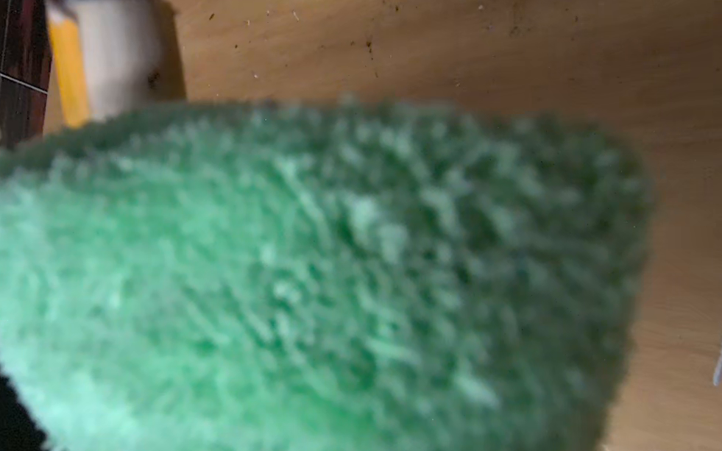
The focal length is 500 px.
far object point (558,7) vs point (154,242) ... point (558,7)
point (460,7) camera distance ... 31.9 cm
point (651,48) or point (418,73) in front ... point (651,48)
